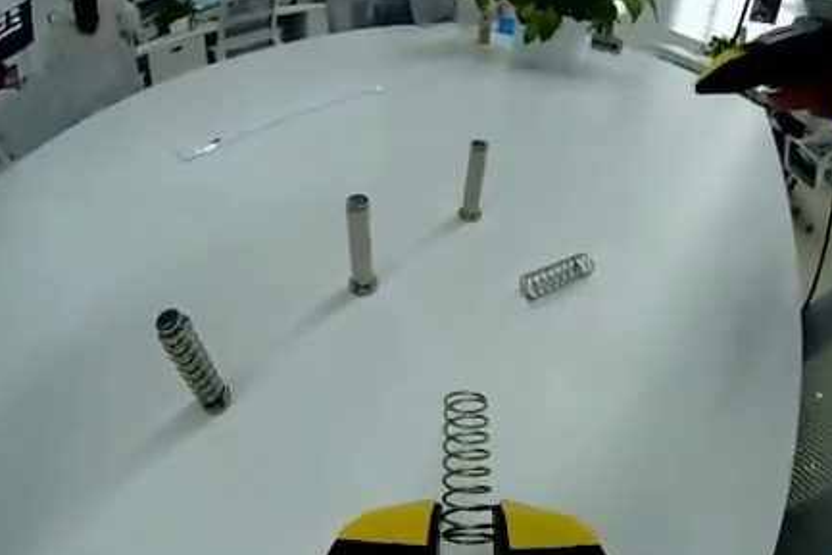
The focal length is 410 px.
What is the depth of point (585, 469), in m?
0.17
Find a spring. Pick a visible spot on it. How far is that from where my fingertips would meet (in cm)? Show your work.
Where the fingertips would meet: at (485, 508), depth ≈ 11.6 cm
Spring: at (469, 459), depth ≈ 16.5 cm
Ahead = object depth - fingertip depth = 16.5 - 11.6 = 4.9 cm
Right of the fingertips ≈ -0.6 cm
Down from the fingertips ≈ 0.1 cm
Total distance = √(ahead² + right² + down²) = √(4.9² + (-0.6)² + 0.1²) = 4.9 cm
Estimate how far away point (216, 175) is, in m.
0.31
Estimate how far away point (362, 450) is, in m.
0.16
